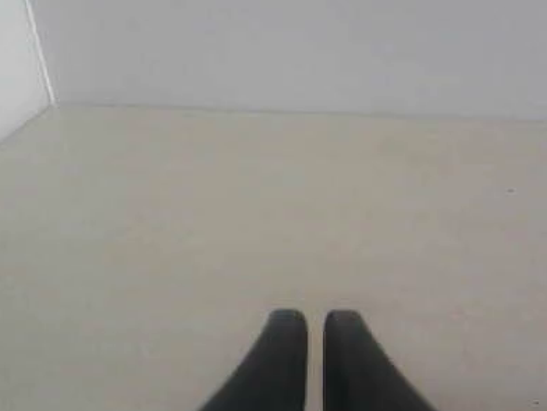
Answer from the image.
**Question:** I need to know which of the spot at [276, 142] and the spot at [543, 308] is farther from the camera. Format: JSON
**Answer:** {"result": "spot at [276, 142]"}

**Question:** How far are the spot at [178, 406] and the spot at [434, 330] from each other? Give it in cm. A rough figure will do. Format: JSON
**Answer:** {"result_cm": 16}

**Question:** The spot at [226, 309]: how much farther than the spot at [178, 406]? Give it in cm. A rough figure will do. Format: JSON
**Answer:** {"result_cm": 7}

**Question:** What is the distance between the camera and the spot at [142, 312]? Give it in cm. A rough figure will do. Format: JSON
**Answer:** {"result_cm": 45}

